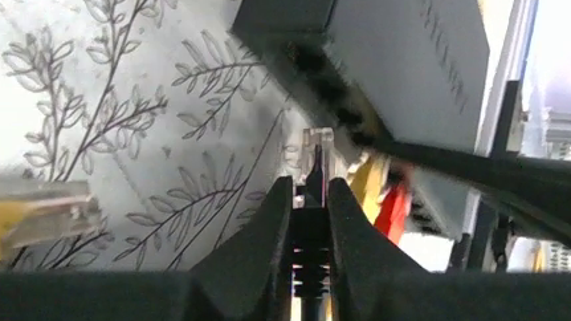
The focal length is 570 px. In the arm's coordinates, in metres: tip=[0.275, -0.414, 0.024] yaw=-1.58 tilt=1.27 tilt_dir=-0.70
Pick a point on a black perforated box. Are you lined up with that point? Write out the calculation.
Black perforated box: pixel (359, 21)
Going straight down, the gripper lands at: (313, 182)
Error right in the picture ≈ -0.004 m
Error up in the picture ≈ 0.041 m
Picture right, in the arm's axes = (cos(yaw), sin(yaw)) = (cos(-1.58), sin(-1.58)) = (-0.009, -1.000)
Picture up, in the arm's axes = (-sin(yaw), cos(yaw)) = (1.000, -0.009)
Move = error right × picture right + error up × picture up = -0.004 × (-0.009, -1.000) + 0.041 × (1.000, -0.009) = (0.041, 0.004) m
Goal = tip + move = (0.275, -0.414) + (0.041, 0.004) = (0.316, -0.410) m
Distance to move = √(0.041² + 0.004²) = 0.041 m
Lined up (within 0.02 m)? 0.041 ≥ 0.02, so no
